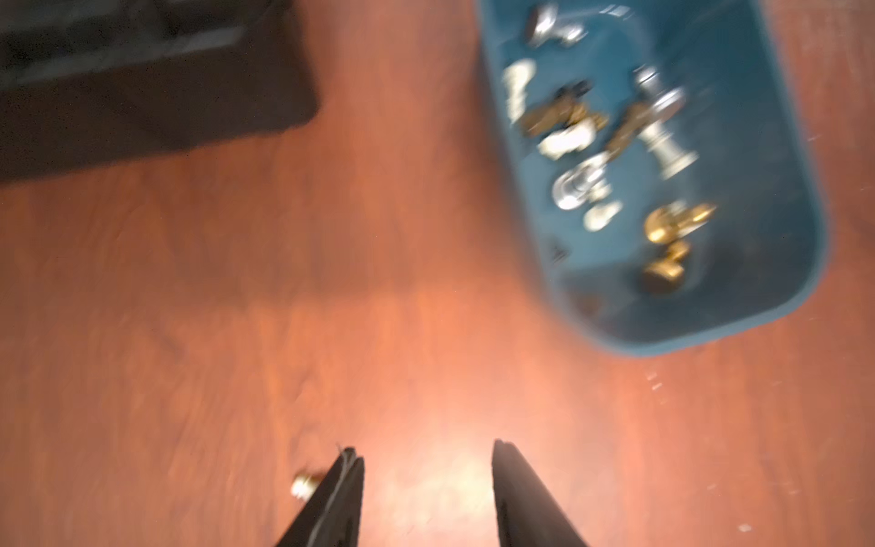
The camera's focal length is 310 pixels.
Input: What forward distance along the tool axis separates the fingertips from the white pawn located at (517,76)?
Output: Approx. 206 millimetres.
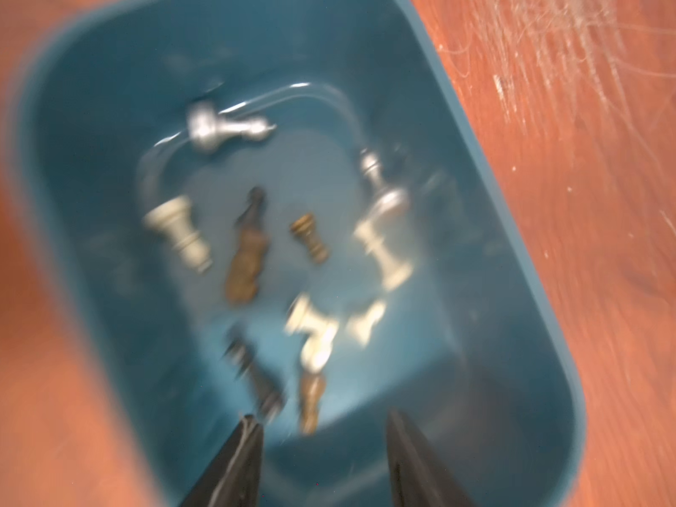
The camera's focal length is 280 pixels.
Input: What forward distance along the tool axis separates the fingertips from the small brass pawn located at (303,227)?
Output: Approx. 99 millimetres.
